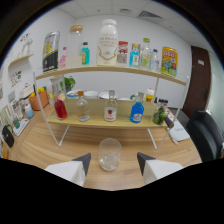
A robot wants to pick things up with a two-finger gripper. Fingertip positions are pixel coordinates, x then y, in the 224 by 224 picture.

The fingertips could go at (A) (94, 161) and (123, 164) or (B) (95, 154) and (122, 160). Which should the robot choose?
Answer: B

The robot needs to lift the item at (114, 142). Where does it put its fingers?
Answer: [[96, 149], [123, 151]]

